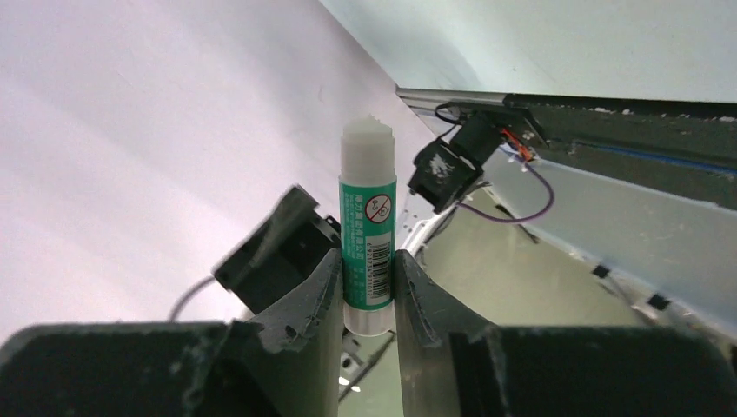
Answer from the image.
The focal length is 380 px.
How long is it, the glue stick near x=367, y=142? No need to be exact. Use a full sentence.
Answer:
The real-world length of the glue stick near x=367, y=142 comes to approximately 76 millimeters.
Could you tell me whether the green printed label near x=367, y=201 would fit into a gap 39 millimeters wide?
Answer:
yes
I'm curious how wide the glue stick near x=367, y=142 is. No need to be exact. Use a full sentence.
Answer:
A grasp on the glue stick near x=367, y=142 requires a jaw opening of about 18 millimeters.
